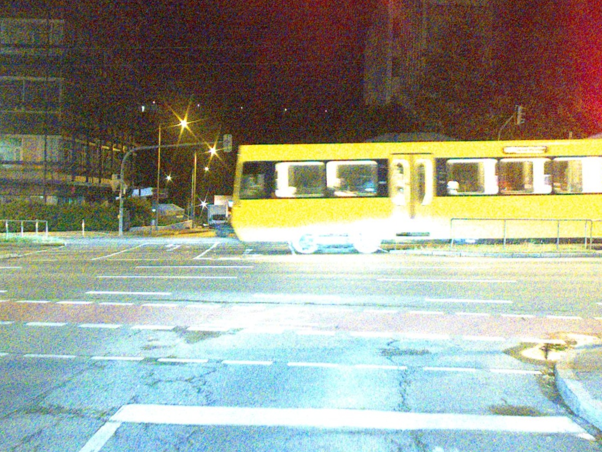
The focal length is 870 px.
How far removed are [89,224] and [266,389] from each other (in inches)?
2063

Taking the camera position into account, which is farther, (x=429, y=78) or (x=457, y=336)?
(x=429, y=78)

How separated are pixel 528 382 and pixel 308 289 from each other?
29.9ft

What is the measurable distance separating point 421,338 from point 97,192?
63.6 m

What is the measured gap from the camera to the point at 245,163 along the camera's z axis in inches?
1126

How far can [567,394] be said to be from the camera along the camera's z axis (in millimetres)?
7514

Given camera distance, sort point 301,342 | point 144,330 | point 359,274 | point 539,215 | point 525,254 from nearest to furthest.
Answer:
1. point 301,342
2. point 144,330
3. point 359,274
4. point 525,254
5. point 539,215

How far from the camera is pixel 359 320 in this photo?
489 inches

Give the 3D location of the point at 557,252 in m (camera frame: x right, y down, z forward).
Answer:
(7.35, 0.71, 24.82)

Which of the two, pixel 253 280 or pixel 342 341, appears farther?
pixel 253 280

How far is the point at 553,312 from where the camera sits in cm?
1392

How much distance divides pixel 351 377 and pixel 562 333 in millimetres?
4435

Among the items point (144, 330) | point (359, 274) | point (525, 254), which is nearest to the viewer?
point (144, 330)

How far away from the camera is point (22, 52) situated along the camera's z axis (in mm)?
61054

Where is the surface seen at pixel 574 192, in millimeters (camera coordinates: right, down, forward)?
(9367, -1082, 29569)

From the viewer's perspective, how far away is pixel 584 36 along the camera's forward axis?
55.3 meters

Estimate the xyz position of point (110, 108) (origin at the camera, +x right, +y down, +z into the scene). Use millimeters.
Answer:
(-16151, -9518, 74717)

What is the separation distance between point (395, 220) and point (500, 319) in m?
15.3

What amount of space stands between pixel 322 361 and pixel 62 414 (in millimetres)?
3083

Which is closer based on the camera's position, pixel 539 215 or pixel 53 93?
pixel 539 215

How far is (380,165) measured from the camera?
2803 centimetres

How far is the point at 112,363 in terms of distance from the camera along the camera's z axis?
29.1 feet

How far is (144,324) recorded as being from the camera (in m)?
11.8
